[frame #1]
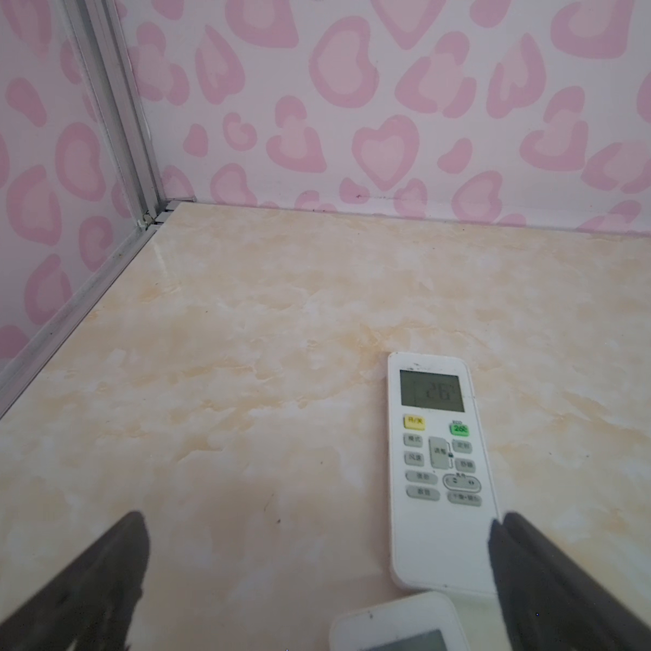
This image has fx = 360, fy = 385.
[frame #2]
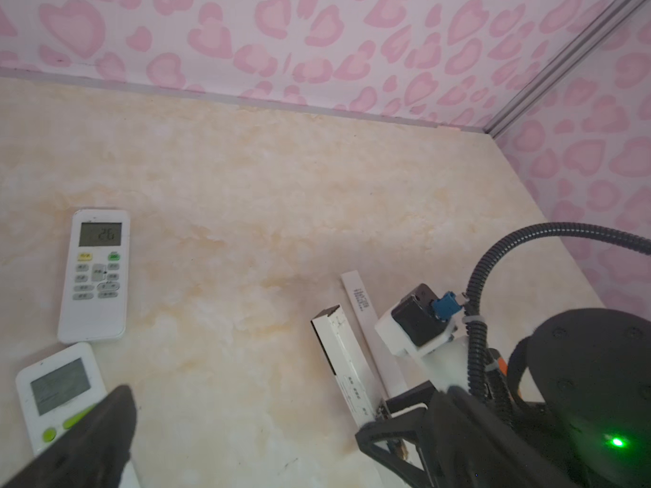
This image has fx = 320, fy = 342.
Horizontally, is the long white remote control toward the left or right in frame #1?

Right

